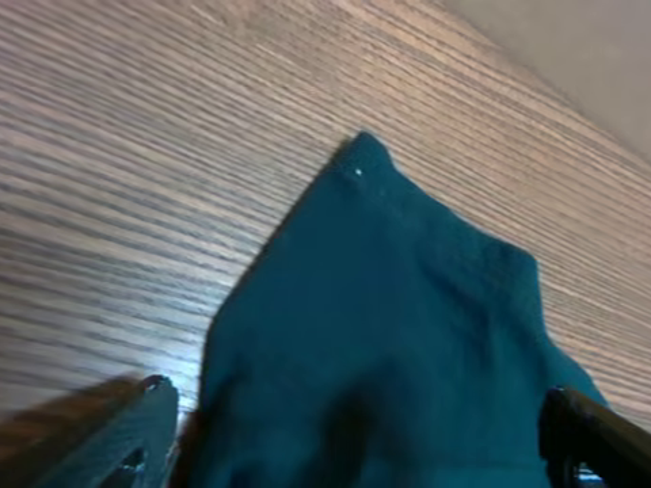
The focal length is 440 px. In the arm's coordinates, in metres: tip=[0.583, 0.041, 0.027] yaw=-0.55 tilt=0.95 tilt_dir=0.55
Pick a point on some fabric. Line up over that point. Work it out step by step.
Fabric: at (385, 363)
Going straight down, the gripper lands at: (297, 402)
Offset right in the picture ≈ 0.029 m
Offset up in the picture ≈ 0.012 m
Picture right, in the arm's axes = (cos(yaw), sin(yaw)) = (cos(-0.55), sin(-0.55)) = (0.853, -0.523)
Picture up, in the arm's axes = (-sin(yaw), cos(yaw)) = (0.523, 0.853)
Move = offset right × picture right + offset up × picture up = 0.029 × (0.853, -0.523) + 0.012 × (0.523, 0.853) = (0.031, -0.005) m
New position = tip + move = (0.583, 0.041) + (0.031, -0.005) = (0.614, 0.036) m
Distance to move = √(0.031² + (-0.005)²) = 0.031 m
Lined up already (within 0.02 m)? 0.031 ≥ 0.02, so no
